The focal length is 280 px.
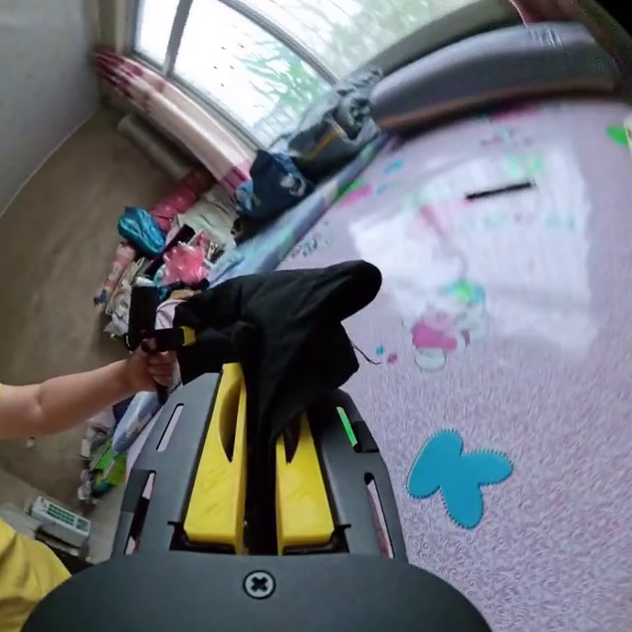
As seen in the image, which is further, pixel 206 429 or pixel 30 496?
pixel 30 496

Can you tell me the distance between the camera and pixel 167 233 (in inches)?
85.16

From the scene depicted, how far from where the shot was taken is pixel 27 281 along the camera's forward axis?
1785 mm

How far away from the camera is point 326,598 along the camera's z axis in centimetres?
3.4

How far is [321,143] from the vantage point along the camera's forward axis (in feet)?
3.438

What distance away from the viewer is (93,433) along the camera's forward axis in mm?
1988

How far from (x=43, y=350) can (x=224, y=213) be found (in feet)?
7.323

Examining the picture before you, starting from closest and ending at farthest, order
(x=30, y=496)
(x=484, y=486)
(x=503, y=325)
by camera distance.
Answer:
(x=484, y=486), (x=503, y=325), (x=30, y=496)

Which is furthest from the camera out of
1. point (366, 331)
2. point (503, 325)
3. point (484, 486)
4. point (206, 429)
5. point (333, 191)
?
point (333, 191)

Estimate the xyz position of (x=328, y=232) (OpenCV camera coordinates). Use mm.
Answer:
(42, -243, 816)

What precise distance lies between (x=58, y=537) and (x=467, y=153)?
3.932m

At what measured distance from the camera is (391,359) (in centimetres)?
35.9

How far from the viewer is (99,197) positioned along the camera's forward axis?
2132 millimetres

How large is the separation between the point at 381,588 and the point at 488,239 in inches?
18.15

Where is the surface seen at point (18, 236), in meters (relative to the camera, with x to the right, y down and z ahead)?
(-2.807, -0.983, 1.702)

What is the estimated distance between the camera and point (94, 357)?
6.952 ft

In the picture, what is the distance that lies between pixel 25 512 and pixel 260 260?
11.417 ft

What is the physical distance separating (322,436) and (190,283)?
4.262 feet

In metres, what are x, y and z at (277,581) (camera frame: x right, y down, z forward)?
(-0.005, 0.048, 0.036)

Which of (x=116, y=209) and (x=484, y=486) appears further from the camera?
(x=116, y=209)

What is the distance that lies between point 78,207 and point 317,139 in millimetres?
2510

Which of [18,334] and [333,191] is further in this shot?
[18,334]

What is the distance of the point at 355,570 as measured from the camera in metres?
0.040
